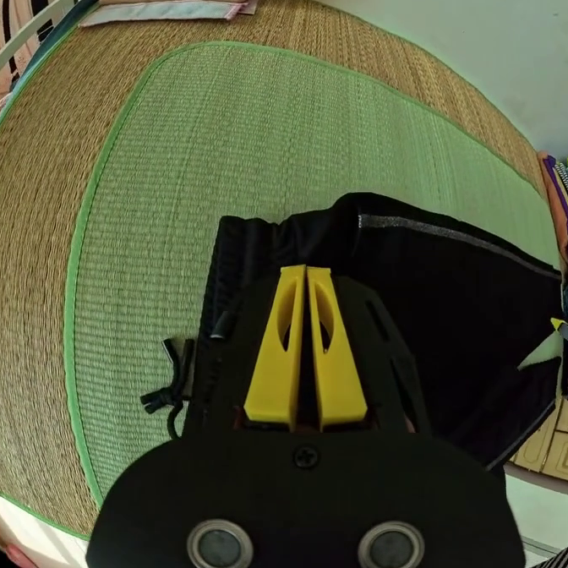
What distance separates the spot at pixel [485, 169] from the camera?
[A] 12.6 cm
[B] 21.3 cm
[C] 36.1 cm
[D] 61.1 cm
C
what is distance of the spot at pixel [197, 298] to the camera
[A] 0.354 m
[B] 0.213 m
B
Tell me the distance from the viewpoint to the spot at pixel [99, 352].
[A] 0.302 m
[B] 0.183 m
B
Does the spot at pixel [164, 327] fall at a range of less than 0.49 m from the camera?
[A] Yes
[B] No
A
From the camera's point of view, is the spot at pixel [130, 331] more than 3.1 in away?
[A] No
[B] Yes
B
